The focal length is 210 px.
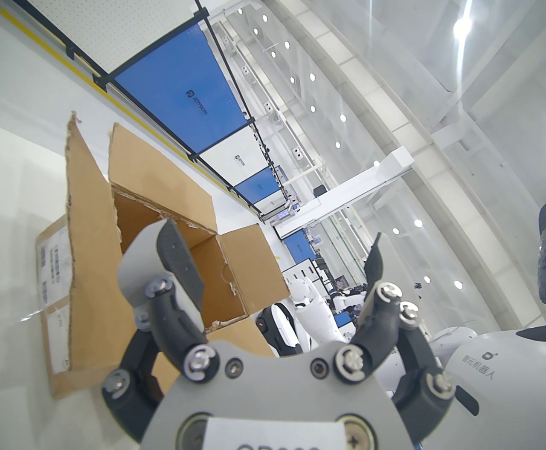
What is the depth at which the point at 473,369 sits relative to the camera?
30.6 cm

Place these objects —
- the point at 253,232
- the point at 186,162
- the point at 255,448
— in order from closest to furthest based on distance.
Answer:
the point at 255,448, the point at 253,232, the point at 186,162

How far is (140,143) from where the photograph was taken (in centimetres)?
36.7

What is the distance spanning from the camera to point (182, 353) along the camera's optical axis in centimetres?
6.5

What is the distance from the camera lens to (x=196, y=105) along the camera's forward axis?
2.369 meters

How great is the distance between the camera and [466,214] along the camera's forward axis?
4091mm

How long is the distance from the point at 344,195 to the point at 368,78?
2848 millimetres

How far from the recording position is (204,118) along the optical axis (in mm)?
2564

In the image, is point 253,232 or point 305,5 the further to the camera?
point 305,5

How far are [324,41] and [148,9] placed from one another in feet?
16.560

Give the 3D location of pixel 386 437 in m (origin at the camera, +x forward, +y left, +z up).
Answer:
(0.045, -0.026, -0.052)

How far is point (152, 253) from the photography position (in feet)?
0.269

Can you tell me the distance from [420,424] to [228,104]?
3029 mm

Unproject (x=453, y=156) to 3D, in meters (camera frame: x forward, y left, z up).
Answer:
(4.089, -3.664, 1.444)

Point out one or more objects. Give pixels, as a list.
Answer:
- brown cardboard box (89, 255)

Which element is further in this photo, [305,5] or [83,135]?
[305,5]

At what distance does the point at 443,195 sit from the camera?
165.12 inches

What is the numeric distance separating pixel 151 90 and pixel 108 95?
402 millimetres
